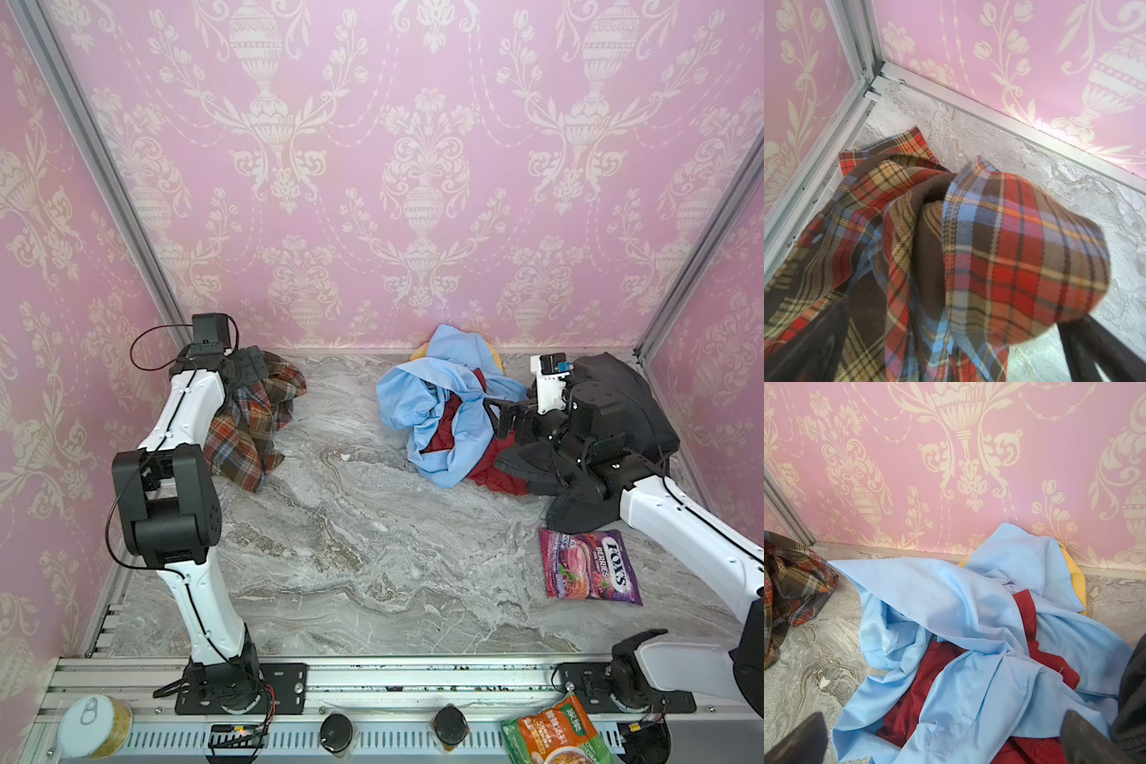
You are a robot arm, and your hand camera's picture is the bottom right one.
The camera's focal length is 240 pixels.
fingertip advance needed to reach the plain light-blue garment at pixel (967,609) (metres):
0.182
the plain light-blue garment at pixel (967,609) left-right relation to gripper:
right
